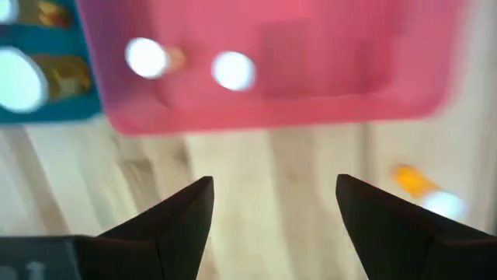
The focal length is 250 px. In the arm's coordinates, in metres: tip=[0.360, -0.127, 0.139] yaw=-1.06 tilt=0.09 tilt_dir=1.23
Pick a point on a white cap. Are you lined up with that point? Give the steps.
White cap: at (23, 80)
Where the gripper would land: (270, 121)
Gap right in the image ~ -0.178 m
Gap up in the image ~ 0.044 m
Image right, in the arm's axes = (cos(yaw), sin(yaw)) = (cos(-1.06), sin(-1.06)) = (0.489, -0.872)
Image up, in the arm's axes = (-sin(yaw), cos(yaw)) = (0.872, 0.489)
Move = gap right * image right + gap up * image up = -0.178 * (0.489, -0.872) + 0.044 * (0.872, 0.489) = (-0.049, 0.177) m
Goal = tip + move = (0.360, -0.127) + (-0.049, 0.177) = (0.311, 0.050) m
Length of the move = sqrt((-0.049)**2 + 0.177**2) = 0.184 m
Lined up (within 0.02 m)? 0.184 >= 0.02, so no
